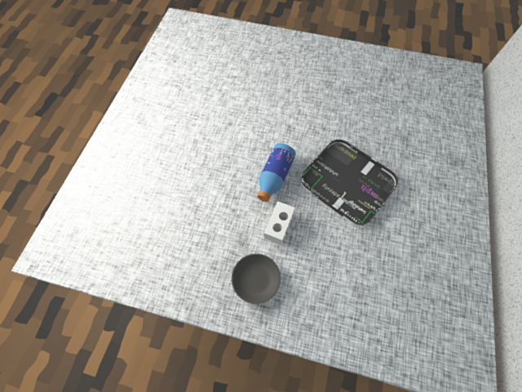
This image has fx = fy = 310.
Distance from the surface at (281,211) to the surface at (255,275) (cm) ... 15.4
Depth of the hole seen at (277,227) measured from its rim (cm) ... 2.5
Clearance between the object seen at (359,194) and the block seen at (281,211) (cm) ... 7.2
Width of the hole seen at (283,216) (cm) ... 2.1
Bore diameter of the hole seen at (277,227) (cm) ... 2.1
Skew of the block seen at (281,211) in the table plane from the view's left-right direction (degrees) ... 68
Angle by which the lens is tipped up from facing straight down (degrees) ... 25
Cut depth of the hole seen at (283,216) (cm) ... 2.8
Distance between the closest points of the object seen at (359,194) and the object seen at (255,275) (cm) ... 19.5
